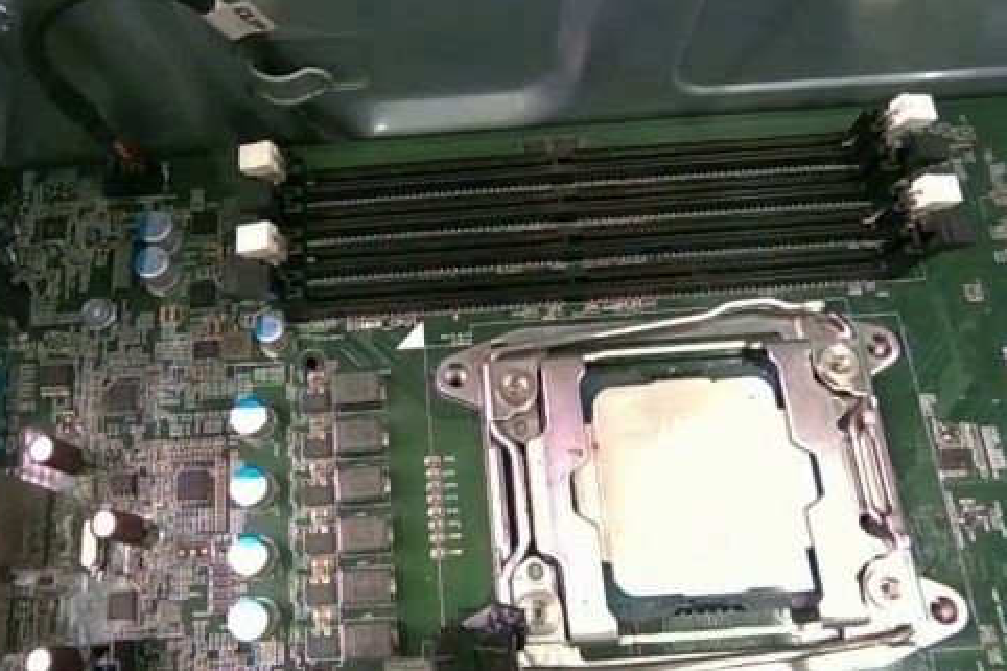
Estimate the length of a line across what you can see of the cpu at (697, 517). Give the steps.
Physical size ≈ 4.4 cm
Edge pixels: (697, 377), (697, 594)
Apparent size = 594 - 377 = 217 px
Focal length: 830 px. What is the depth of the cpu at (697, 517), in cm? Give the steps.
Depth = focal length * physical size / apparent size = 830 * 4.4 / 217 = 16.8 cm
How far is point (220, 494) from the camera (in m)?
0.180
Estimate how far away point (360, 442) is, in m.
0.176
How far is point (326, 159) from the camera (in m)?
0.206
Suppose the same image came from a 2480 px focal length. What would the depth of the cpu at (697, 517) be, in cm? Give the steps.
Depth = focal length * physical size / apparent size = 2480 * 4.4 / 217 = 50.3 cm
